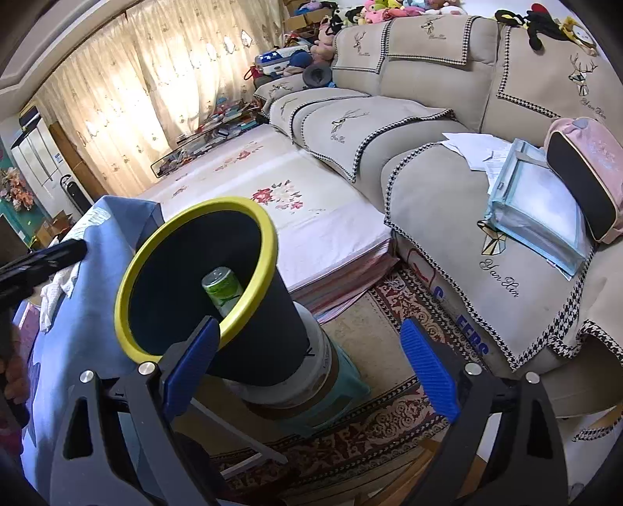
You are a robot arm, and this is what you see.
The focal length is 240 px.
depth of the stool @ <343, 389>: 48.0 centimeters
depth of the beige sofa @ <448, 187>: 50.0 centimeters
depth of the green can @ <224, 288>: 34.1 centimeters
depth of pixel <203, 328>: 9.4 centimeters
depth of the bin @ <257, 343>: 25.7 centimeters
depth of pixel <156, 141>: 210.2 centimeters
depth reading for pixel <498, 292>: 37.4 centimeters
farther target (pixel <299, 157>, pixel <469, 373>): pixel <299, 157>
